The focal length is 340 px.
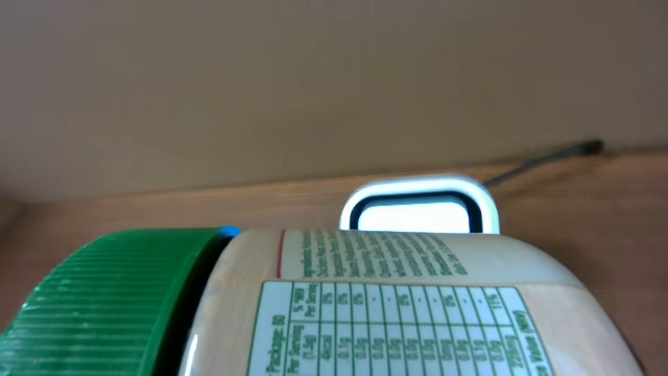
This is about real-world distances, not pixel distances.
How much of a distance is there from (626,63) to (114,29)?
0.332 metres

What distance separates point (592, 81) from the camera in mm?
201

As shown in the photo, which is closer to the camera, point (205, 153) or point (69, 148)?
point (205, 153)

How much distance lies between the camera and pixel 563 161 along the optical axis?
0.260 meters

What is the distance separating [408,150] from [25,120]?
16.83 inches

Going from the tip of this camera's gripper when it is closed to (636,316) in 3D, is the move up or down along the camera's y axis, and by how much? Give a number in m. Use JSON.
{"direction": "down", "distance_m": 0.040}

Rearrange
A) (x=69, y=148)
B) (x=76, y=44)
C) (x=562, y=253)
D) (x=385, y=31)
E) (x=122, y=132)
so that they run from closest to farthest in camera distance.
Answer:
(x=385, y=31) < (x=562, y=253) < (x=76, y=44) < (x=122, y=132) < (x=69, y=148)

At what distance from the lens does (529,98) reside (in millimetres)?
221

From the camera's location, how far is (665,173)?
0.228 meters

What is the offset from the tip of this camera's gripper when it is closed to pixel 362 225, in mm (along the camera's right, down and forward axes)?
(19, -12, 106)

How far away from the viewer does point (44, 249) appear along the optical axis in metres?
0.516

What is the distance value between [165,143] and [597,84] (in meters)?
0.376

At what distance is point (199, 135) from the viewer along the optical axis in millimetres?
337

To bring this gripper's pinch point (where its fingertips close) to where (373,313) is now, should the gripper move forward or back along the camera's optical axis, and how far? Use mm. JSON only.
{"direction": "back", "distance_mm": 32}

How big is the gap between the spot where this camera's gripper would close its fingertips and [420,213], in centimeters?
10.8

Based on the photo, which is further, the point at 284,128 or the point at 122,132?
the point at 122,132

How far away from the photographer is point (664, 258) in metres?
0.202

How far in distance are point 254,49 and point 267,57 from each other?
0.011 metres

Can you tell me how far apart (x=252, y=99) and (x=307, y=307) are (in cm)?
24.2

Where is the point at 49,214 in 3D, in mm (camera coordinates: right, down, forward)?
(-483, 48, 575)

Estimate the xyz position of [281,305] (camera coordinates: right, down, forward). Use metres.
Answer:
(-0.009, 0.022, 0.064)

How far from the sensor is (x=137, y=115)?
32.9 cm

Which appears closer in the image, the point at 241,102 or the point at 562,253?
the point at 562,253

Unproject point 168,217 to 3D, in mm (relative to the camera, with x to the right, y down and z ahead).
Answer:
(-208, 40, 432)

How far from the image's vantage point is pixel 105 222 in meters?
0.487

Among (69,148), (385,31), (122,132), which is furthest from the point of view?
(69,148)

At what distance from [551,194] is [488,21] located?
0.462 ft
